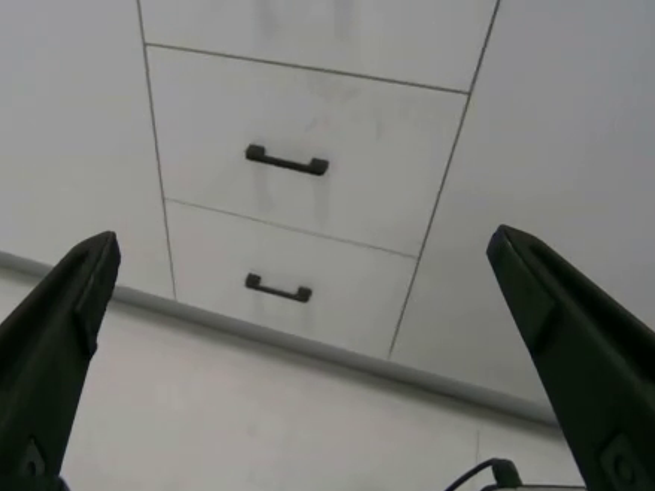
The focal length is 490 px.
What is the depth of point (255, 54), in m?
0.542
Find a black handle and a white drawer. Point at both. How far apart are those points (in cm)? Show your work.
Black handle: at (255, 154), depth ≈ 60.3 cm
White drawer: at (399, 39), depth ≈ 48.9 cm
Gap across the image ≈ 17.1 cm
Depth gap = 60.3 - 48.9 = 11.4 cm
Distance = √(gap across the image² + depth gap²) = √(17.1² + 11.4²) = 20.6 cm
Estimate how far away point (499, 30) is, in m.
0.458
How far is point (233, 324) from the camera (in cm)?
87.8
